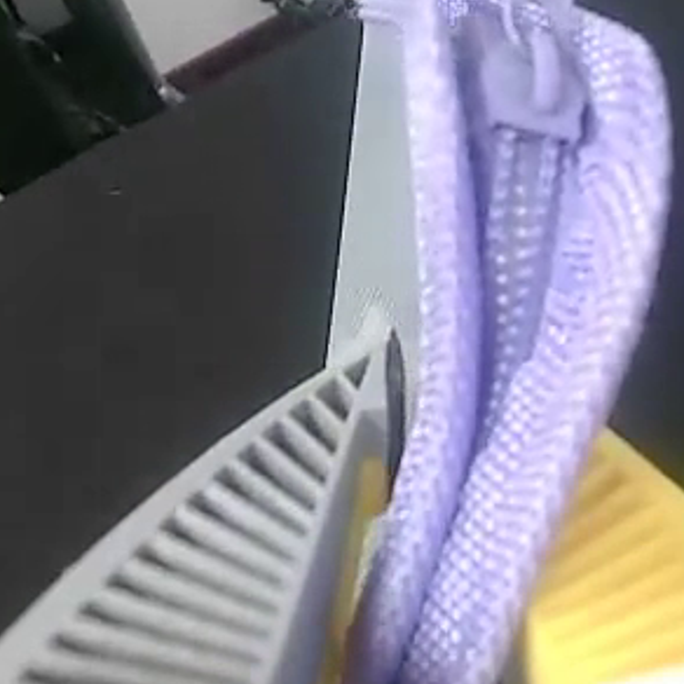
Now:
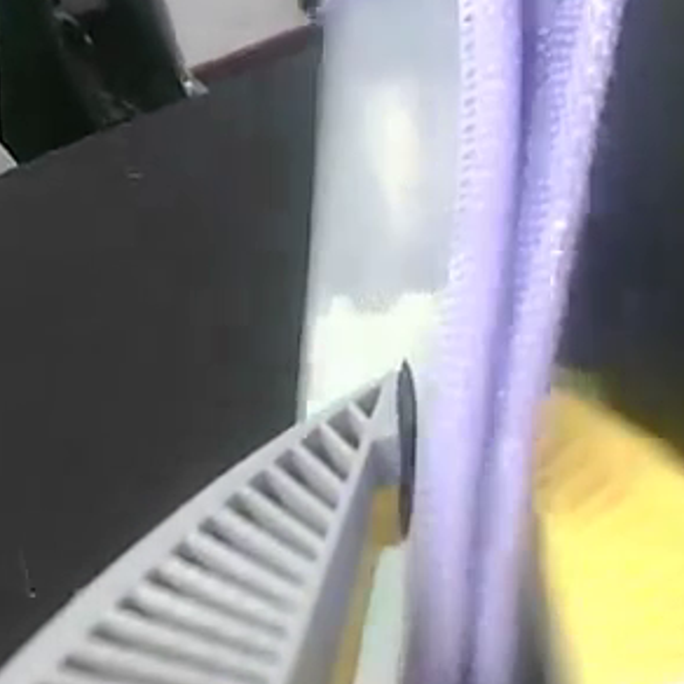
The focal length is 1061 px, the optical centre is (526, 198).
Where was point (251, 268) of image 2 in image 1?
[236, 274]
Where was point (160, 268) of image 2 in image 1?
[149, 285]
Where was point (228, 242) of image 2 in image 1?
[211, 252]
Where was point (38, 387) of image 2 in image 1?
[48, 413]
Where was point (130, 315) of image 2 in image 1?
[126, 333]
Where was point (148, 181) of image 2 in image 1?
[127, 202]
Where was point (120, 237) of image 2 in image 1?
[107, 260]
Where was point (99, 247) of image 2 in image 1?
[88, 272]
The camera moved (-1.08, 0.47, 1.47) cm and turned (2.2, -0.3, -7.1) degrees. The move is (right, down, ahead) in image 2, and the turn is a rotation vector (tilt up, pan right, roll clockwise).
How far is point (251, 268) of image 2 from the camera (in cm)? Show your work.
In image 1: (236, 274)
Lens distortion: small
Corrected for the turn = (236, 274) rotated by (-2.2, 0.3, 7.1) degrees = (231, 279)
Disparity in x = 231 − 251 = -20 px
Pixels from centre = 231 − 526 = -295 px
Depth = (focal length × move right − pixels from centre × move ahead) / disparity = (1061 × (-1.08) − (-295) × 1.47) / (-20) = (-1145.88 − (-433.65)) / (-20) = -712.23 / (-20) = 35.6 cm
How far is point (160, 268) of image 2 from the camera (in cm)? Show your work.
In image 1: (149, 285)
Lens distortion: small
Corrected for the turn = (149, 285) rotated by (-2.2, 0.3, 7.1) degrees = (144, 279)
Disparity in x = 144 − 160 = -16 px
Pixels from centre = 144 − 526 = -382 px
Depth = (focal length × move right − pixels from centre × move ahead) / disparity = (1061 × (-1.08) − (-382) × 1.47) / (-16) = (-1145.88 − (-561.54)) / (-16) = -584.34 / (-16) = 36.5 cm
